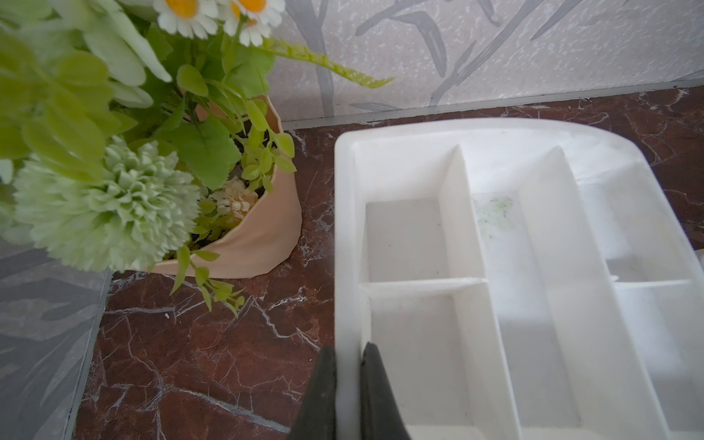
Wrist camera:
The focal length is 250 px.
1. If the camera were rotated 180 degrees about its viewing axis, would the potted plant near <147, 168> appear to the left of the gripper?
no
2. Would pulling the potted plant near <147, 168> to the left bring it closer to the centre of the photo?
no
3. Which vertical edge of the frame is not the closest one to the white organiser near <519, 277>, left or right?
left
